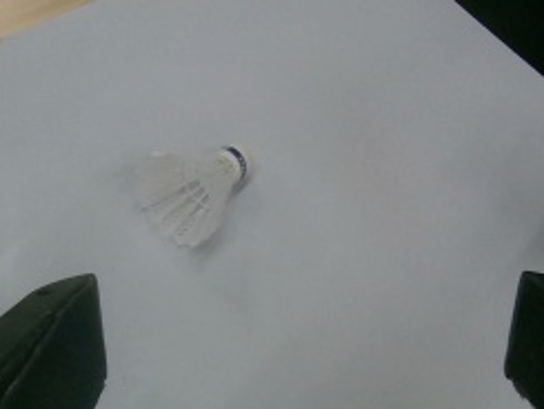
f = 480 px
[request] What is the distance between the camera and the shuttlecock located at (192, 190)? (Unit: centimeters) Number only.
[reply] 33.6
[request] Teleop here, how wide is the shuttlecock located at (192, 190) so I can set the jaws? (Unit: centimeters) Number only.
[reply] 7.9
